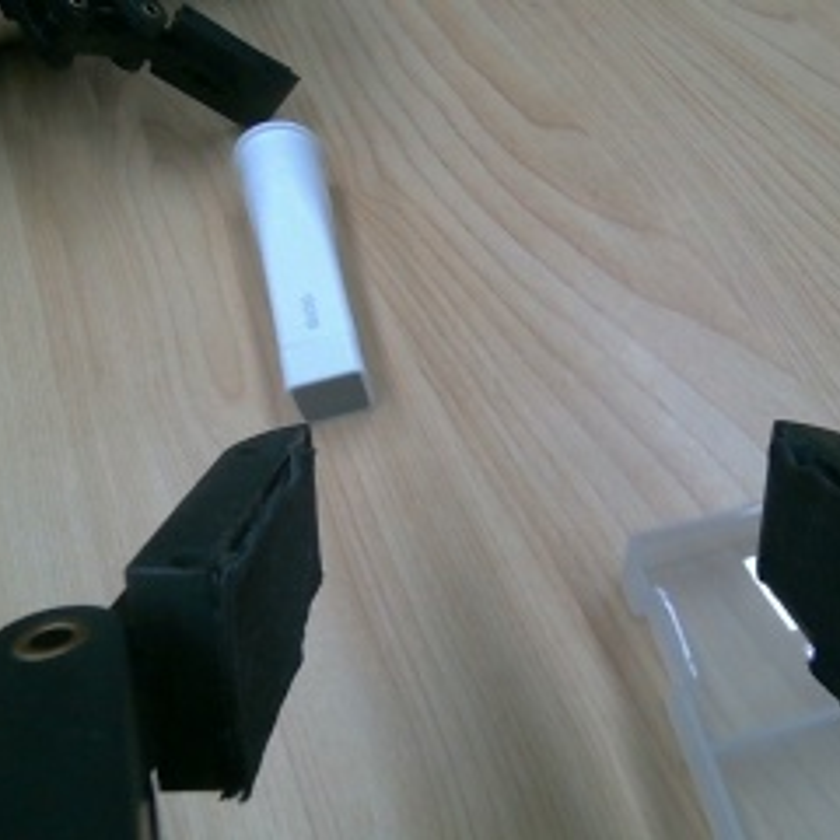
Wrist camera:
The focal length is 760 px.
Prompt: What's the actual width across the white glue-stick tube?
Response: My estimate is 1.8 cm.

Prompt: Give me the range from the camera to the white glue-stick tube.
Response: Close to 21.4 cm.

